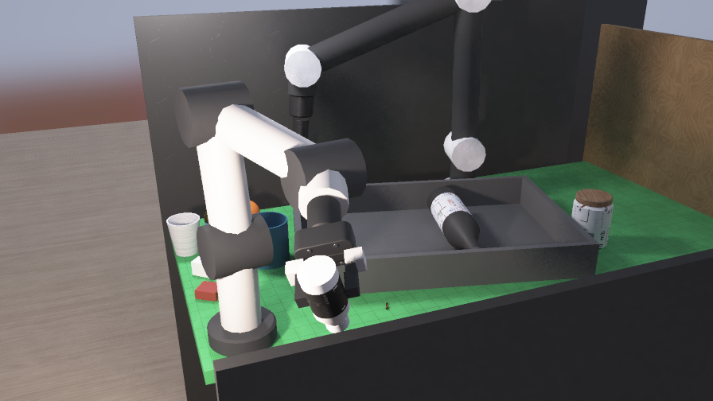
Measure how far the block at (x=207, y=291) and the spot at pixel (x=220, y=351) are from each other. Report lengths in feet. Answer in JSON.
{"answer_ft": 0.6}

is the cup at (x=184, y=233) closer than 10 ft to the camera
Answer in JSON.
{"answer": true}

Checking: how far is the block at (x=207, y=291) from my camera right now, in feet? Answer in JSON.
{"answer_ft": 3.9}

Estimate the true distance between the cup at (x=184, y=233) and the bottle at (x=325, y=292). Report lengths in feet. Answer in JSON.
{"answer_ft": 2.4}

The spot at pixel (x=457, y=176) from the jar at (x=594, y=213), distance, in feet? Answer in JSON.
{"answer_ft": 1.3}

